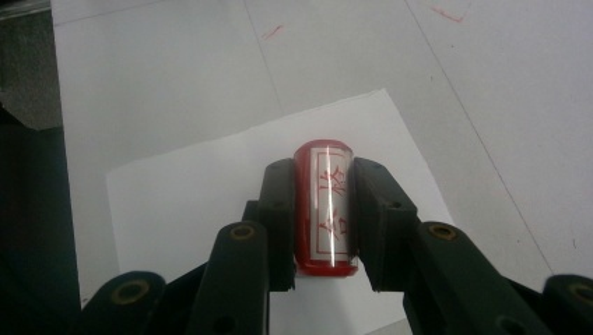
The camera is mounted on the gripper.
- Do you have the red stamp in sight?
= Yes
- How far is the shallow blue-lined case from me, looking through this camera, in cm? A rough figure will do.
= Can't see any shallow blue-lined case
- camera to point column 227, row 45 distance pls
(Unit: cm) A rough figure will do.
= 17
